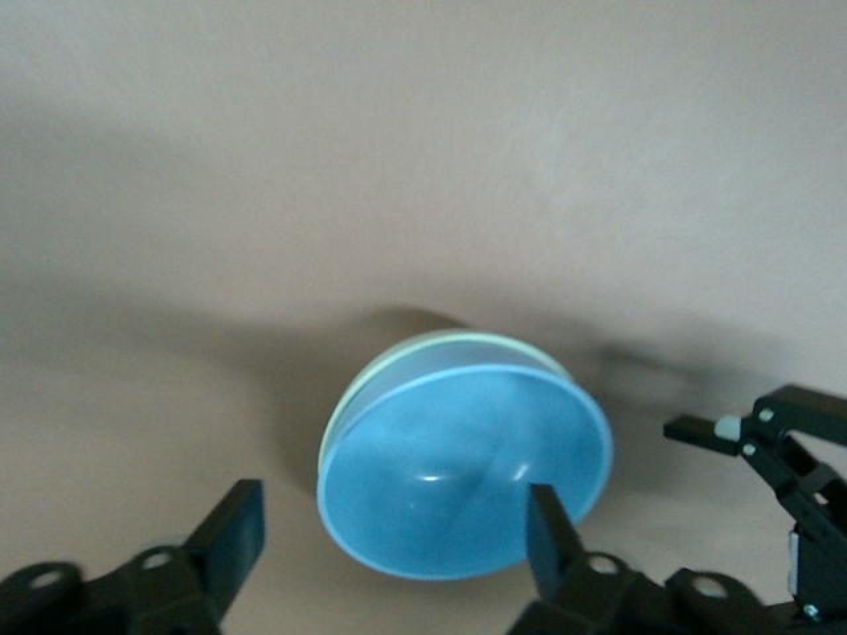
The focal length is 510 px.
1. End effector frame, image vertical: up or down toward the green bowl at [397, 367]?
up
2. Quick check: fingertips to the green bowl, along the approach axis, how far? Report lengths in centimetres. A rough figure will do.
5
